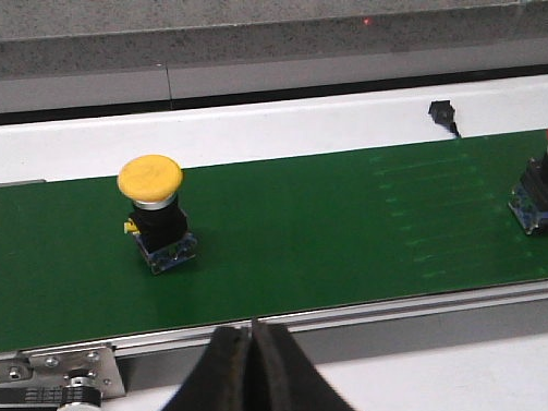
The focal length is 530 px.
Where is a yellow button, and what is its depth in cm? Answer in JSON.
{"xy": [153, 177], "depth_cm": 31.4}
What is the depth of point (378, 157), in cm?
43.5
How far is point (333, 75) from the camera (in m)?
0.60
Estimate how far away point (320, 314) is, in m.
0.34
